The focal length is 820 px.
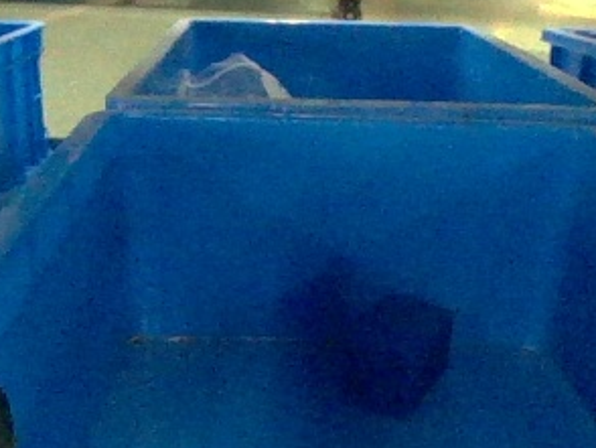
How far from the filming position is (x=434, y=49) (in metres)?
0.96

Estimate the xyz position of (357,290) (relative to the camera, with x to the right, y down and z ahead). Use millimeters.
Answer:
(39, 45, 542)

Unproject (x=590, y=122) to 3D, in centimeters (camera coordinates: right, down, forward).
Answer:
(18.4, -6.4, 52.1)

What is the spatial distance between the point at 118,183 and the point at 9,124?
0.39 meters

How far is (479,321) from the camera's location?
1.796 feet

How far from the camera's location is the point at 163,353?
1.733ft

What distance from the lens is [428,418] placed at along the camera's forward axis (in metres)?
0.48

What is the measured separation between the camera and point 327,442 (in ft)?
1.49

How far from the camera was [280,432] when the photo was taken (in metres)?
0.46

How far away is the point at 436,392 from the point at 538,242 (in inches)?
4.70

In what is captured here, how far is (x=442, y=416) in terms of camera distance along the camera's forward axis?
1.575 ft

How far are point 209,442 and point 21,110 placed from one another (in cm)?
55.0

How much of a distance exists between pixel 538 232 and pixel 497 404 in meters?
0.12

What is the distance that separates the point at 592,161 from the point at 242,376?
0.25m

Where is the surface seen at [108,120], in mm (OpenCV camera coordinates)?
(-113, -61, 487)

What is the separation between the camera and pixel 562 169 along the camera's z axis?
51.6 centimetres

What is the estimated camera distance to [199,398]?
485 millimetres
